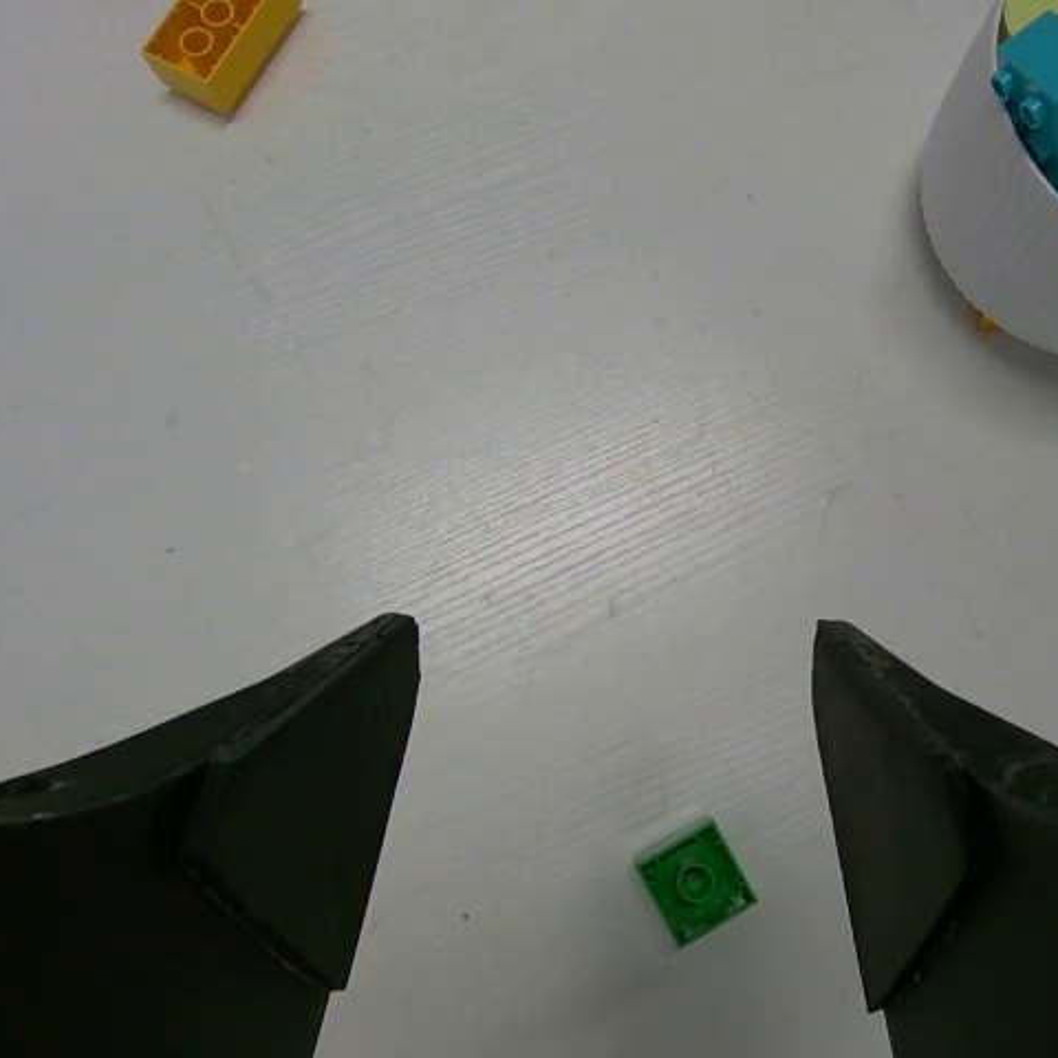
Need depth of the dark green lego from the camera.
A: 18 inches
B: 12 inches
B

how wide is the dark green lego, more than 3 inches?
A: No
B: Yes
A

